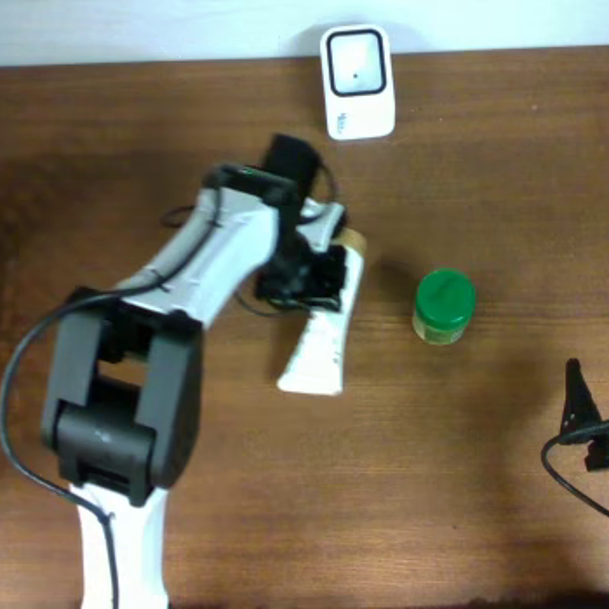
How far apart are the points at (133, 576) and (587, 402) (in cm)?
41.2
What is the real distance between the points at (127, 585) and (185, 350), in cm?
22.7
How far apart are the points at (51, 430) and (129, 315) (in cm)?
9.2
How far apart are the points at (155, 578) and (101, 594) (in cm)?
5.1
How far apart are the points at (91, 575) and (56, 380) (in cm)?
18.5
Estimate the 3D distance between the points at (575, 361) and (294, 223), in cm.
29.5
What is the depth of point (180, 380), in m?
0.510
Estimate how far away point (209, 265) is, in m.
0.581
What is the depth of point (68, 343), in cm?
52.0
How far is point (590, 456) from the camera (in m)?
0.734
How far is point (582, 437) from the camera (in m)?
0.719
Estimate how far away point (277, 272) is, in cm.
80.7
